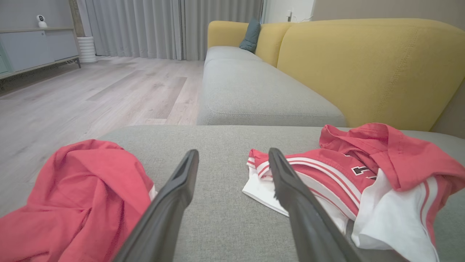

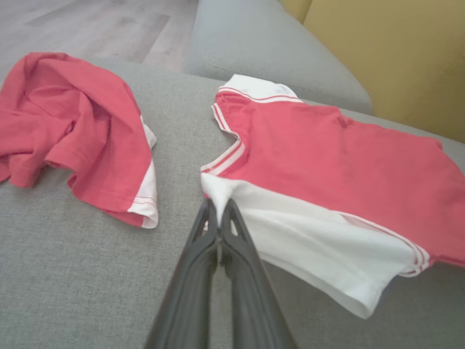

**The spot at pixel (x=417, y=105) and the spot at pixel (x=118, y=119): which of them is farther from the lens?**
It would be the spot at pixel (x=417, y=105).

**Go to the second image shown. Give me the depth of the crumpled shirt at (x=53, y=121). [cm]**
It's roughly 20.9 cm from the lens.

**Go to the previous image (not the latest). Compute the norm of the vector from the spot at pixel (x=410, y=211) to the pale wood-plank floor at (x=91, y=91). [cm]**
I get 215.7 cm.

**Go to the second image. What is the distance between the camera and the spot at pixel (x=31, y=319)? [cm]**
The camera is 14.1 cm from the spot at pixel (x=31, y=319).

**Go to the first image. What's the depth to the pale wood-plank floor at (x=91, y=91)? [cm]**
162.6 cm.

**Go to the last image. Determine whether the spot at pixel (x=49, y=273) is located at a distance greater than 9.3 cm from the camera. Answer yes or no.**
Yes.

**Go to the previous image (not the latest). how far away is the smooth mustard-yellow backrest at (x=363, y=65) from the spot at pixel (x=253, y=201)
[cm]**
Just about 71.6 cm.

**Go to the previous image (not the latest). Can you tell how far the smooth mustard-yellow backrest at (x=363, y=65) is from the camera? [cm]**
Its depth is about 65.0 cm.

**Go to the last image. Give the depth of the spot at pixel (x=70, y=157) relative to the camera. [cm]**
Roughly 17.7 cm.

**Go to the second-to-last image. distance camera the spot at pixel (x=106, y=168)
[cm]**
It's roughly 21.4 cm from the lens.

